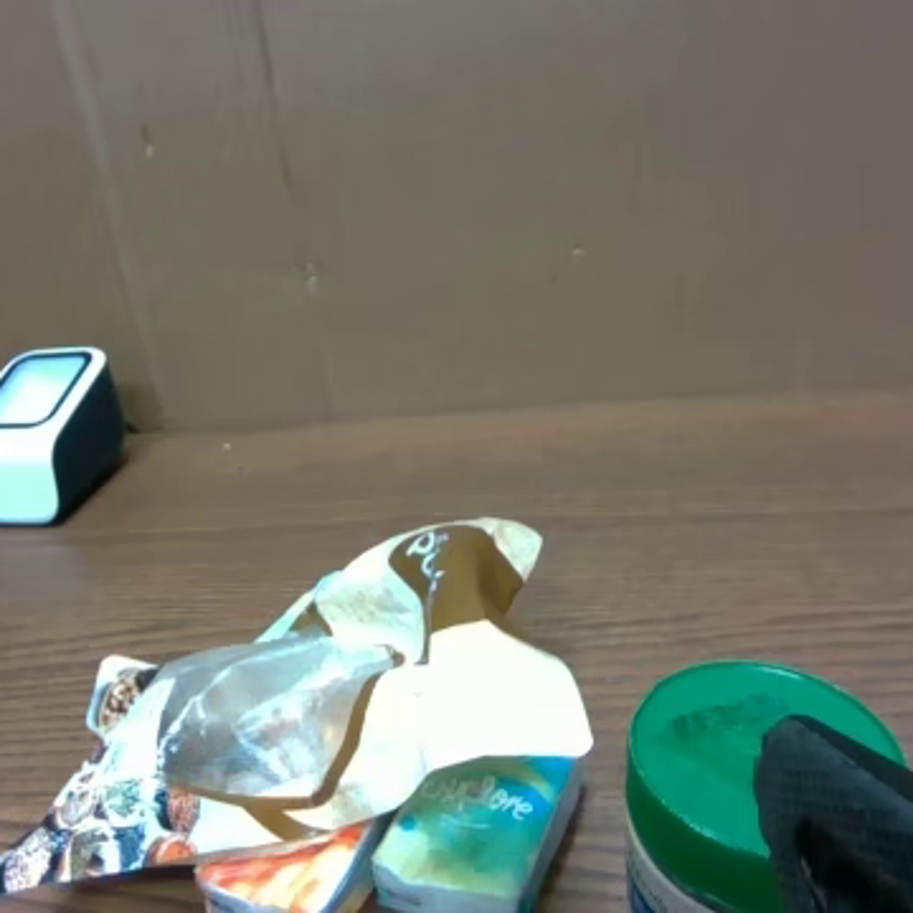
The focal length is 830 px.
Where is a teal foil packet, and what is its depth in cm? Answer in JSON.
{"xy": [478, 833], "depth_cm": 26.3}
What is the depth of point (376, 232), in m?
0.578
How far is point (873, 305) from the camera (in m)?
0.540
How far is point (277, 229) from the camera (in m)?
0.591
